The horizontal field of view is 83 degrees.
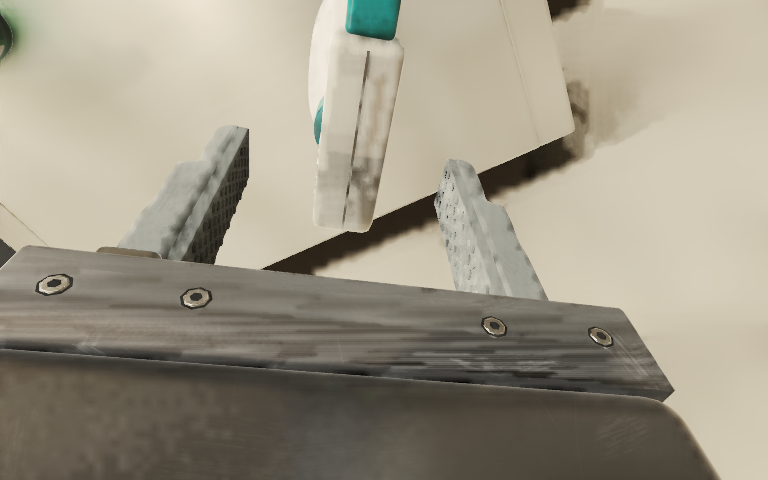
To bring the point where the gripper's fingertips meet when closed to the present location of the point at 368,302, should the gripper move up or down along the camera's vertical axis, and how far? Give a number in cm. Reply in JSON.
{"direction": "down", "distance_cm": 3.8}

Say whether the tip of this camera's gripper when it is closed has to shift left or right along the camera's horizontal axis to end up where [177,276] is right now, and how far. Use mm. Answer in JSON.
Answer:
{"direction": "left", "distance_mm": 21}

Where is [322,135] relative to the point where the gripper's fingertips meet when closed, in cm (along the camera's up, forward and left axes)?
(0.9, -1.2, 0.8)

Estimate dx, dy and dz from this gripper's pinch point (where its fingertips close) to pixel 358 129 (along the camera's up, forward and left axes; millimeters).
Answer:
(11, -14, -5)

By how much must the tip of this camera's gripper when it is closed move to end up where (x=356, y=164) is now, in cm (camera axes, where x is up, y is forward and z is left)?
(0.0, -0.6, -0.4)

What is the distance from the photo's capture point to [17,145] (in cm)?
40.9

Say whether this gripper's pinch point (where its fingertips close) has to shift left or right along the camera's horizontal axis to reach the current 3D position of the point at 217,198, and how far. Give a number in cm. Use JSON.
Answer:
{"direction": "left", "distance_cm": 3.2}

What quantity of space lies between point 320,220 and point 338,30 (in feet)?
0.223

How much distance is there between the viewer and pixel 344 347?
0.067m

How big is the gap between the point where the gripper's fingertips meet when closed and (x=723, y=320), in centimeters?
26.3

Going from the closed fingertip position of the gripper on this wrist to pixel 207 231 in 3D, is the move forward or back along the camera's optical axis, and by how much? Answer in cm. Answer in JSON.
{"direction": "back", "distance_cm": 5.0}

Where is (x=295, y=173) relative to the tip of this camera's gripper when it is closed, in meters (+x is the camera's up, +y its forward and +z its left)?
(0.041, 0.281, 0.077)

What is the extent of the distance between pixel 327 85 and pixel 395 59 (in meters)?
0.023

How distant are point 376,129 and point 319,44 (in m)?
0.145

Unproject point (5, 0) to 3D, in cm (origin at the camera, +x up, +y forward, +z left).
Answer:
(19.2, 34.6, 30.4)

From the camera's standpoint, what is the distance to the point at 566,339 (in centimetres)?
7.7

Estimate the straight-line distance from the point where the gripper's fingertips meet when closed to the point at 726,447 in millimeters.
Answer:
238

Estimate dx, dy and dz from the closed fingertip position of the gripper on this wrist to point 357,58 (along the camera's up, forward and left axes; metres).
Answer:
(0.029, -0.027, -0.005)

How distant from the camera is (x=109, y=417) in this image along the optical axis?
0.168 ft

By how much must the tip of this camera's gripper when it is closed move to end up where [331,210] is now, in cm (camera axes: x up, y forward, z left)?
(-1.6, 0.5, 0.7)
